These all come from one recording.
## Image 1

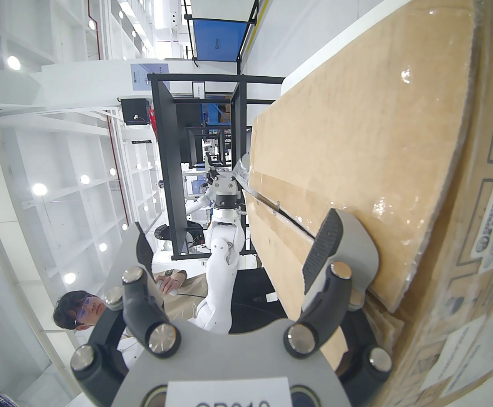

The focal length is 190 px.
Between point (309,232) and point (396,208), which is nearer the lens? point (396,208)
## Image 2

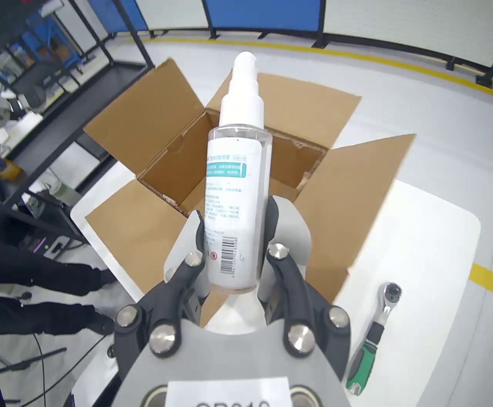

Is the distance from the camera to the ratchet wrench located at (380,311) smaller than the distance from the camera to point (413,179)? Yes.
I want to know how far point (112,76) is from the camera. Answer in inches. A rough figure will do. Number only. 28
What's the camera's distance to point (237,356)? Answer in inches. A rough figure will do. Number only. 2
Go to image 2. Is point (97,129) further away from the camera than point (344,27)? No.
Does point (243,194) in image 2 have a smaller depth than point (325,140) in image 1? Yes.
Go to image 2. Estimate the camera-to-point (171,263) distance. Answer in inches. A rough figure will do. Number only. 3
